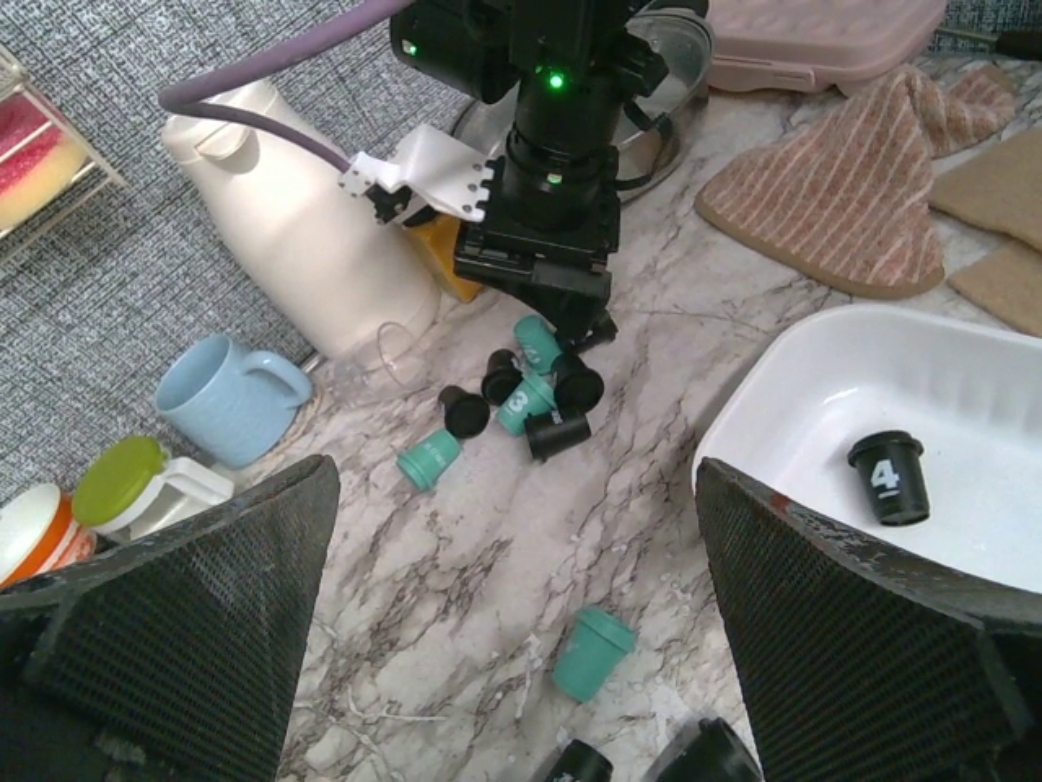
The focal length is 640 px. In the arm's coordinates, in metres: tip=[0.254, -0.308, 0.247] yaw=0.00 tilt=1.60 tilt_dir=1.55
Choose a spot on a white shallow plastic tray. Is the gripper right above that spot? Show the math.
White shallow plastic tray: at (858, 370)
Going straight down, the gripper lands at: (695, 725)
Offset right in the picture ≈ 0.136 m
Offset up in the picture ≈ 0.178 m
Picture right, in the arm's axes = (cos(yaw), sin(yaw)) = (cos(0.00), sin(0.00)) = (1.000, 0.000)
Picture up, in the arm's axes = (-sin(yaw), cos(yaw)) = (0.000, 1.000)
Move = offset right * picture right + offset up * picture up = 0.136 * (1.000, 0.000) + 0.178 * (0.000, 1.000) = (0.136, 0.178) m
Goal = tip + move = (0.254, -0.308) + (0.136, 0.178) = (0.390, -0.130) m
Length of the move = sqrt(0.136^2 + 0.178^2) = 0.224 m
Lined up (within 0.02 m)? 0.224 >= 0.02, so no
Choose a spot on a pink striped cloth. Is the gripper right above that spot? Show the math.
Pink striped cloth: at (831, 199)
Going straight down, the gripper lands at: (695, 725)
Offset right in the picture ≈ 0.168 m
Offset up in the picture ≈ 0.329 m
Picture right, in the arm's axes = (cos(yaw), sin(yaw)) = (cos(0.00), sin(0.00)) = (1.000, 0.000)
Picture up, in the arm's axes = (-sin(yaw), cos(yaw)) = (0.000, 1.000)
Move = offset right * picture right + offset up * picture up = 0.168 * (1.000, 0.000) + 0.329 * (0.000, 1.000) = (0.168, 0.329) m
Goal = tip + move = (0.254, -0.308) + (0.168, 0.329) = (0.422, 0.021) m
Length of the move = sqrt(0.168^2 + 0.329^2) = 0.369 m
Lined up (within 0.02 m)? 0.369 >= 0.02, so no
